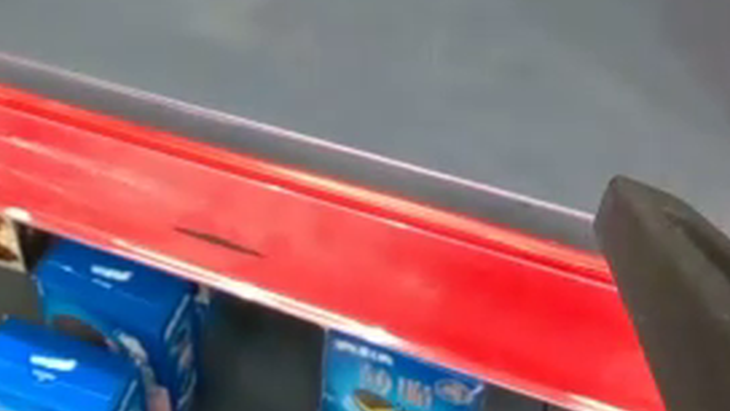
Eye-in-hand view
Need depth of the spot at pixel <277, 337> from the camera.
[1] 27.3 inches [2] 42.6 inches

1

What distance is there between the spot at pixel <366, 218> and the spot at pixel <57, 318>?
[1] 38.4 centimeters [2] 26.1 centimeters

1

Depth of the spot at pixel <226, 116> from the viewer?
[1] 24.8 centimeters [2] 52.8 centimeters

1

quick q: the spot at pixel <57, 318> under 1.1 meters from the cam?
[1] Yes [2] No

1

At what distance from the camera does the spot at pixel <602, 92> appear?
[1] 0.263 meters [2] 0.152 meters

1

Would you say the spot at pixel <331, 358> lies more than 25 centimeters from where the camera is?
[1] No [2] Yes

2

